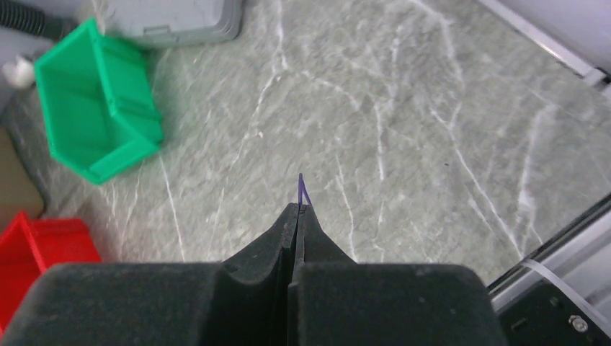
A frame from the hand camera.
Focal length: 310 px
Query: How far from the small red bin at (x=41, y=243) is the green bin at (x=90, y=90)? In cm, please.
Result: 23.1 cm
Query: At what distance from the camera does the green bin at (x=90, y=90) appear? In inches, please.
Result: 18.8 in
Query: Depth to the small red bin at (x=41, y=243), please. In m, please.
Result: 0.398 m
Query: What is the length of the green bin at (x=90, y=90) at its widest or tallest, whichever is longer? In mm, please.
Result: 192 mm
